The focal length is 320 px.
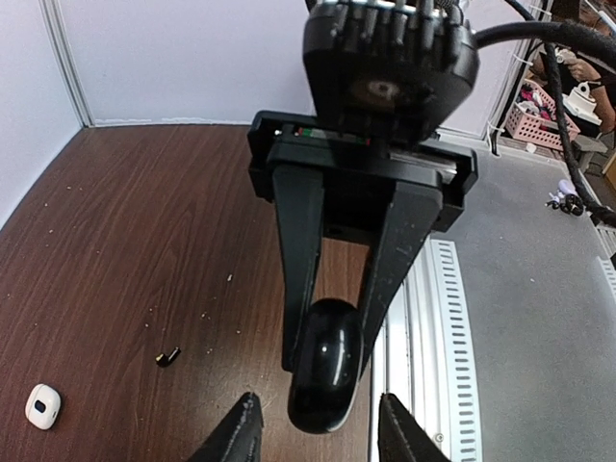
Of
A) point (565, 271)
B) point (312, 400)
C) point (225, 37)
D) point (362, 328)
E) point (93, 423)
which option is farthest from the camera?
point (225, 37)

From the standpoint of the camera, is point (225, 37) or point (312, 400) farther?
point (225, 37)

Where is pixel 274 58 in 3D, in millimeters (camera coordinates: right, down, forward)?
(-84, -364, 575)

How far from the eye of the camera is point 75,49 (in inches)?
20.94

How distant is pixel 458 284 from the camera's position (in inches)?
16.27

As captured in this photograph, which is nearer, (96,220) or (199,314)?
(199,314)

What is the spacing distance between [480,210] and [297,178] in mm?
486

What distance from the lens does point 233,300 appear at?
0.386 meters

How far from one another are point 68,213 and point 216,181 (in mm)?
285

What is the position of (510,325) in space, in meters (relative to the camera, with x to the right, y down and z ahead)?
(0.262, 0.115, 0.374)

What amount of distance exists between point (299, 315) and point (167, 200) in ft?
1.486

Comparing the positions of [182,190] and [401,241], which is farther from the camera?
[182,190]

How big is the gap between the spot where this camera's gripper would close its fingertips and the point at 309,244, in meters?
0.057

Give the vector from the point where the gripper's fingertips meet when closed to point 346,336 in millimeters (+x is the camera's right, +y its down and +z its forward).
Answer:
(8, -24, 2)

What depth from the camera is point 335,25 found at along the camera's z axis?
0.158 ft

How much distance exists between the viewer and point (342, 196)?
0.141 metres

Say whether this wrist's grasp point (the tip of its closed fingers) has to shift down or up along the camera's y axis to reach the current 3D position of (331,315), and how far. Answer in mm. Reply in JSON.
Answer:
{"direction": "up", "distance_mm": 30}

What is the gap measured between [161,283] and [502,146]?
0.735 m

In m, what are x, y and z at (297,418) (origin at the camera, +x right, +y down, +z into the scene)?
(-0.006, 0.055, 0.091)

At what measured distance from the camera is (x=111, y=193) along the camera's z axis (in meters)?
0.496

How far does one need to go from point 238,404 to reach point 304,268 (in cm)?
5.4

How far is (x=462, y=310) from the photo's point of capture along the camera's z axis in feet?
1.274

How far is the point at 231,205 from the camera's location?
19.22 inches

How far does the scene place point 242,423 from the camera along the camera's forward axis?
7.2cm

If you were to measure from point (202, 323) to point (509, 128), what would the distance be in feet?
2.623

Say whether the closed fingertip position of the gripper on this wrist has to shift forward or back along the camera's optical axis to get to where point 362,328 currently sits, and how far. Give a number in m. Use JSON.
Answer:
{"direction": "forward", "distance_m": 0.020}

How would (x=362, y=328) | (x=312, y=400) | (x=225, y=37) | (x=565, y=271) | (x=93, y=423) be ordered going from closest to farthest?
1. (x=312, y=400)
2. (x=362, y=328)
3. (x=93, y=423)
4. (x=565, y=271)
5. (x=225, y=37)
